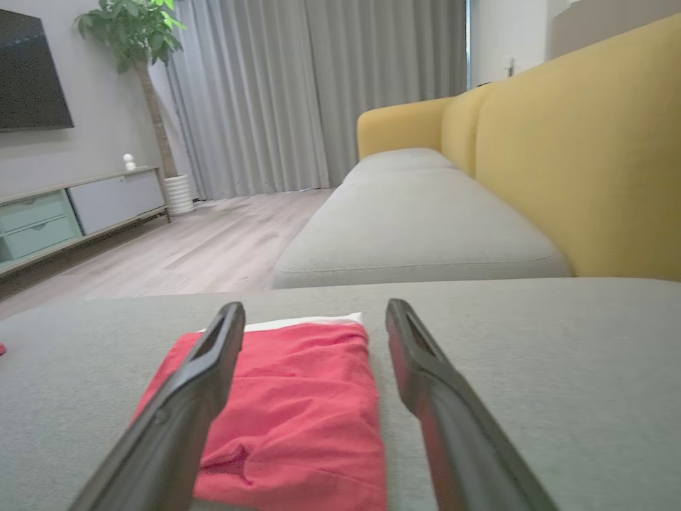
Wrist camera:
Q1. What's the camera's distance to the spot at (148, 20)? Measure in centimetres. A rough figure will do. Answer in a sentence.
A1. The spot at (148, 20) appears at a camera distance of 281 centimetres.

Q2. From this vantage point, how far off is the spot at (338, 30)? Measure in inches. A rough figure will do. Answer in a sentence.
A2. The spot at (338, 30) sits 132 inches from the camera.

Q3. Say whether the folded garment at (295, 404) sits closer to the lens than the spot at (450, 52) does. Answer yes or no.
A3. yes

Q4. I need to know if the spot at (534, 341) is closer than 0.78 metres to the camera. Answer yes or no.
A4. yes

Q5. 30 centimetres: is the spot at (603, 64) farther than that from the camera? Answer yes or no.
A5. yes

